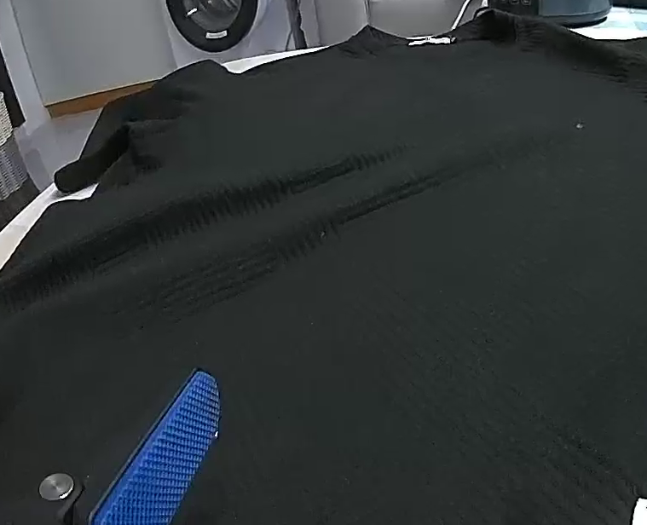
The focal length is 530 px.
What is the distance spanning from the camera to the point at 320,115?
17.78 inches

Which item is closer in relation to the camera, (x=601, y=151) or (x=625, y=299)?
(x=625, y=299)

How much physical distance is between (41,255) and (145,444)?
285 millimetres

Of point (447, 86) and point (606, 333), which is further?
point (447, 86)

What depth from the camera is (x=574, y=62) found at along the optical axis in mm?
448

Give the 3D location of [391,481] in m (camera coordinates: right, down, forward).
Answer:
(0.023, 0.082, 0.183)

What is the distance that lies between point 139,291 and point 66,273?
0.227 feet

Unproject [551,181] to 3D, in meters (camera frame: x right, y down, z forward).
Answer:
(0.139, -0.049, 0.294)

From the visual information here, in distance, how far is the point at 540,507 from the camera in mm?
158

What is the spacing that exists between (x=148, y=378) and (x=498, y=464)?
0.164 m

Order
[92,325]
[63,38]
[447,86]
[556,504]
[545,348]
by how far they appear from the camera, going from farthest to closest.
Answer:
1. [63,38]
2. [447,86]
3. [92,325]
4. [545,348]
5. [556,504]

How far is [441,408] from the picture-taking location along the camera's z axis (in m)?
0.201

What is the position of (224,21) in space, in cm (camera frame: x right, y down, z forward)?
(-52.2, -114.1, 231.3)

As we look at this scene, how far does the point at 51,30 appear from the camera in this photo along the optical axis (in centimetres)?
291.0

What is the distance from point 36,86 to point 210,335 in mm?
3892

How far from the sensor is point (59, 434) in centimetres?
22.4

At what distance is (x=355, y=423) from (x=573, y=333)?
0.334 feet

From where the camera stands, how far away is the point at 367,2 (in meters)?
1.759

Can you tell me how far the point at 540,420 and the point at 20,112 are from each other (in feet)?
13.166

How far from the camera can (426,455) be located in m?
0.187

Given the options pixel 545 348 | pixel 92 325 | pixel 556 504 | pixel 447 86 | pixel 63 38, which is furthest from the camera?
pixel 63 38

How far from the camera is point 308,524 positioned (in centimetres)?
17.6

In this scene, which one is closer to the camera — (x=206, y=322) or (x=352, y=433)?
(x=352, y=433)
